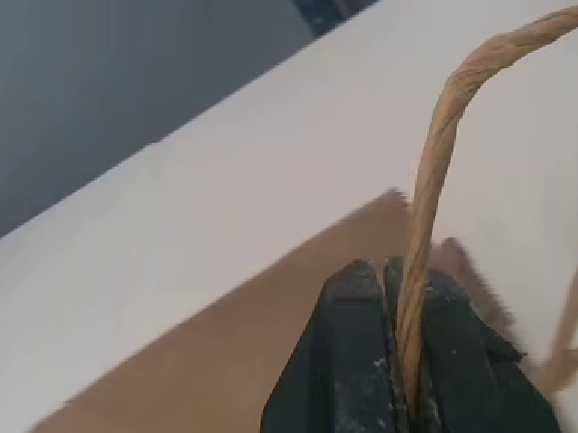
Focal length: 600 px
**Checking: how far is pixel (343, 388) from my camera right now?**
6.2 centimeters

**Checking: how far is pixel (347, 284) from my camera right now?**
7.8 centimeters

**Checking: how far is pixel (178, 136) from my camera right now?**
62.7 centimeters

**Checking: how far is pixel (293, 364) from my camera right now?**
7.1 centimeters

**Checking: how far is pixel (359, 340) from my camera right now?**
6.8 centimeters

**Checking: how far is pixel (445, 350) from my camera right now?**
6.6 centimeters

